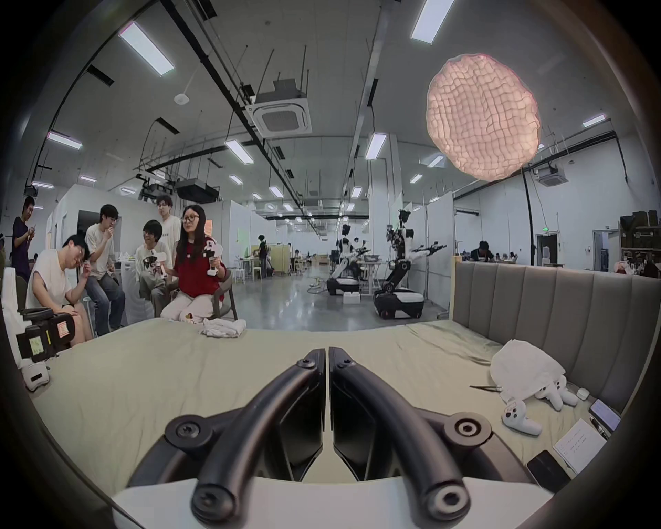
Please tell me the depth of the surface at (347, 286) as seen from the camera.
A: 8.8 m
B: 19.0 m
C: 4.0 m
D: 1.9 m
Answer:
C: 4.0 m
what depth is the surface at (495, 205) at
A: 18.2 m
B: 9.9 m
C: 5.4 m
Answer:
C: 5.4 m
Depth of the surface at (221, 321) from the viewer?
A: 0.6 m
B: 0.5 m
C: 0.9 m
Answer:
C: 0.9 m
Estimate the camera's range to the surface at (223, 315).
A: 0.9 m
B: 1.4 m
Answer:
B: 1.4 m
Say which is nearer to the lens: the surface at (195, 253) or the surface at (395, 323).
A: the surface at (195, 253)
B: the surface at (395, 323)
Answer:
A: the surface at (195, 253)
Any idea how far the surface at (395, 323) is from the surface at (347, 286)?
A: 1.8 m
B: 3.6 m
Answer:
A: 1.8 m
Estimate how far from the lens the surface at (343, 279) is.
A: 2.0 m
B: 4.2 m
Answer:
B: 4.2 m
